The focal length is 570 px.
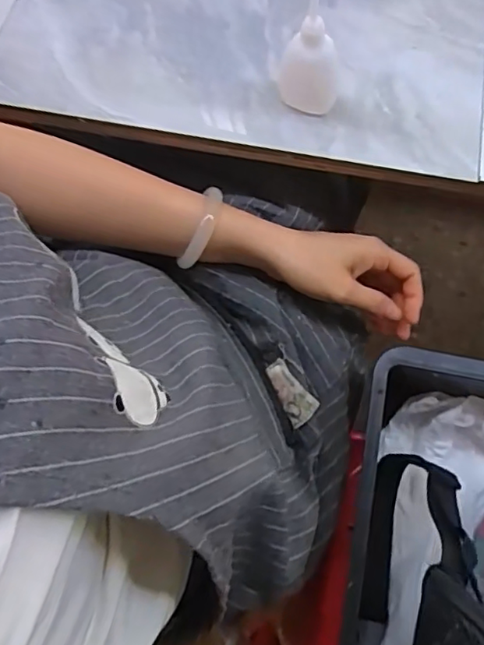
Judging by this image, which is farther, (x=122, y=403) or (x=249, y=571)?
(x=249, y=571)

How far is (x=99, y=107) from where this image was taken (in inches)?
17.15

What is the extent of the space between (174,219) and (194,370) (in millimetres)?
132

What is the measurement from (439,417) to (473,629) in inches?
7.74

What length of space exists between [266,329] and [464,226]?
2.932ft

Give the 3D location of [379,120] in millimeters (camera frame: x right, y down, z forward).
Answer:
(108, -158, 418)

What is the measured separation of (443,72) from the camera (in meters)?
0.429

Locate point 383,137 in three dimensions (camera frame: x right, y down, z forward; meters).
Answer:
(0.109, -0.142, 0.413)

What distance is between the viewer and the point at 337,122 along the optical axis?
0.420 metres

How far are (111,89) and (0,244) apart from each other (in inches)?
8.59

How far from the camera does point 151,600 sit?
330 millimetres

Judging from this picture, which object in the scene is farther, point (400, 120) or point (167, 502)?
point (400, 120)

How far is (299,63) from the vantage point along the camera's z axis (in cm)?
38.0

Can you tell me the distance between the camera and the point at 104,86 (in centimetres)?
44.2

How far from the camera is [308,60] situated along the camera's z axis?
1.227ft

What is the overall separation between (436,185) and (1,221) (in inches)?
11.69

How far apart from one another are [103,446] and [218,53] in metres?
0.336

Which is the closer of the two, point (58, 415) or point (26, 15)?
point (58, 415)

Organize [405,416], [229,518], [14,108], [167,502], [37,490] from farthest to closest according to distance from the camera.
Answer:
[405,416]
[14,108]
[229,518]
[167,502]
[37,490]

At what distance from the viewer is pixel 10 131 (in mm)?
401

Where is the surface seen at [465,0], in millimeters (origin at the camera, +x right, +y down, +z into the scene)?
(191, -275, 439)

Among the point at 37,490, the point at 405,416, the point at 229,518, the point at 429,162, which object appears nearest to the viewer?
the point at 37,490

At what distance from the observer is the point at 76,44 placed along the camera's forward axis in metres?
0.460
